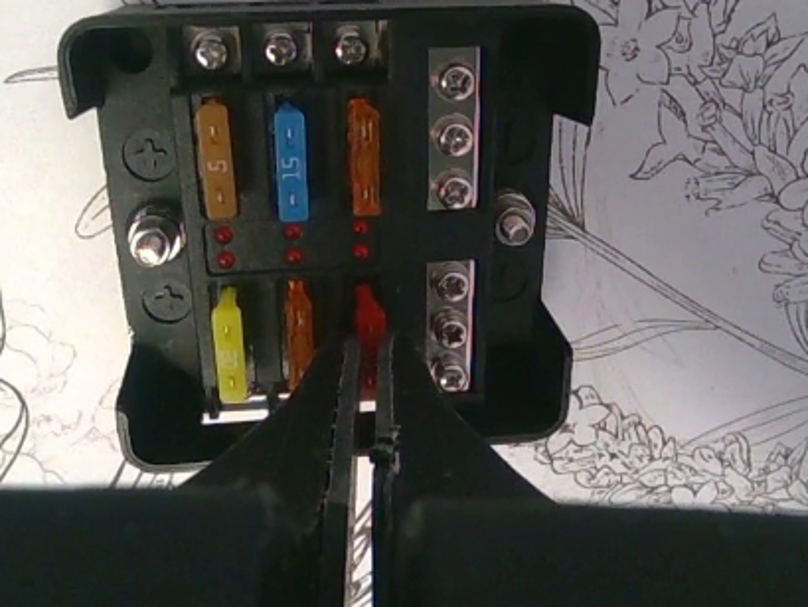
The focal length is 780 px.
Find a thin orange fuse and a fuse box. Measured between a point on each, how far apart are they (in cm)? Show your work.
Thin orange fuse: pixel (362, 117), depth ≈ 13.2 cm
Fuse box: pixel (326, 167), depth ≈ 13.9 cm
Difference in the image plane ≈ 1.0 cm
Depth difference = 13.9 − 13.2 = 0.7 cm
Total distance = √(difference in the image plane² + depth difference²) = √(1.0² + 0.7²) = 1.2 cm
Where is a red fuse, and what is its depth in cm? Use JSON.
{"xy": [372, 319], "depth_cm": 14.6}
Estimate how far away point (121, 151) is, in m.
0.140
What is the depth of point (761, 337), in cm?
19.6
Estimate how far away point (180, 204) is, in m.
0.145
